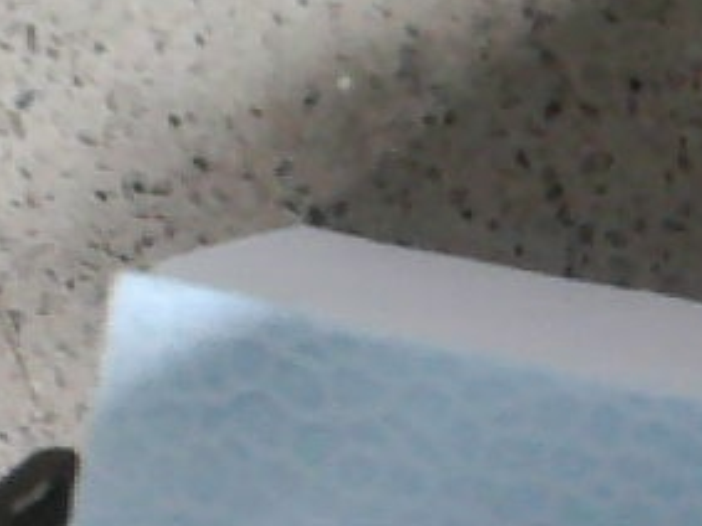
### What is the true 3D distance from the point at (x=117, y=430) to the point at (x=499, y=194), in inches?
~2.9 inches

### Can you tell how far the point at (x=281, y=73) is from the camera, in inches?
~6.3 inches

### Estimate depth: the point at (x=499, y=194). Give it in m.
~0.155 metres

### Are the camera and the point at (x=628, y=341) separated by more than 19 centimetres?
nope

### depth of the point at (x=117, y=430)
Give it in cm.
~9.6 centimetres

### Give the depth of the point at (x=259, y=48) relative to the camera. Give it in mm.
~161 millimetres

